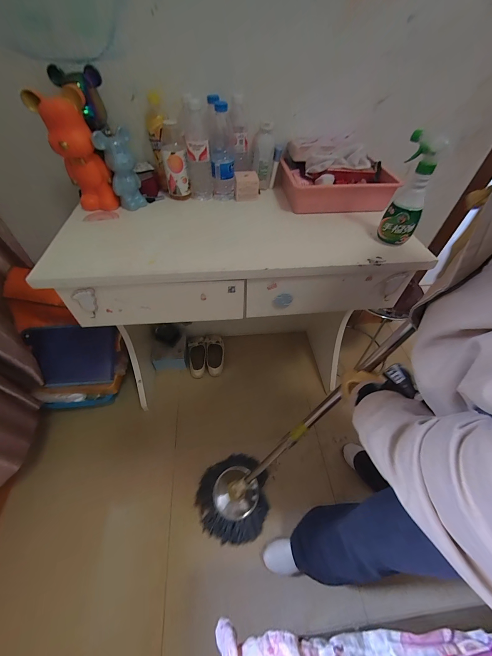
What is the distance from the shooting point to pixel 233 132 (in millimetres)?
689

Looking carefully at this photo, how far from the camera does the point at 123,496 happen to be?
1.071 m

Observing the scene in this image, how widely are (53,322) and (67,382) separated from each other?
24.9 cm

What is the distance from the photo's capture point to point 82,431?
3.513ft

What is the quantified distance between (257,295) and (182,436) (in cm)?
86.2

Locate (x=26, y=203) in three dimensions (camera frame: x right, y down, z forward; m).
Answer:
(-1.099, -0.623, 1.260)

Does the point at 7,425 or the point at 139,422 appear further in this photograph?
the point at 139,422

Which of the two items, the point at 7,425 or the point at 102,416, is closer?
the point at 7,425

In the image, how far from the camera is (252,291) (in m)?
0.611

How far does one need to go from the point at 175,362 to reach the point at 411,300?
1033mm

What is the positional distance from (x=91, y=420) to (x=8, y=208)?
111.9 centimetres

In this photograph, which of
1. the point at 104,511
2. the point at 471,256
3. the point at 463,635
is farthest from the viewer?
the point at 104,511

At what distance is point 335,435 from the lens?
108.8 cm

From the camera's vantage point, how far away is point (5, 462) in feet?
2.450

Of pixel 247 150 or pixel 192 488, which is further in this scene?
pixel 192 488

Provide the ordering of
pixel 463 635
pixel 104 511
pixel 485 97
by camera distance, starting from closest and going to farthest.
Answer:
pixel 463 635 < pixel 485 97 < pixel 104 511

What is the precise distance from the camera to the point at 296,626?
28.96 inches

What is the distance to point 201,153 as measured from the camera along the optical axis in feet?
2.165

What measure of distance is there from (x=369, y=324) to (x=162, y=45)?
1.427m

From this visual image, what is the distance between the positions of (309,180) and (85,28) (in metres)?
0.615

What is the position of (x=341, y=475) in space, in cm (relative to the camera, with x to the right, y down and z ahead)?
(39.6, 61.1, 103.7)

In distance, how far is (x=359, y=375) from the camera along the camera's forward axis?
1.618ft

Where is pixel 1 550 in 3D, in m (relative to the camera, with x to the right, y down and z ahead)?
(-0.835, 0.761, 0.860)
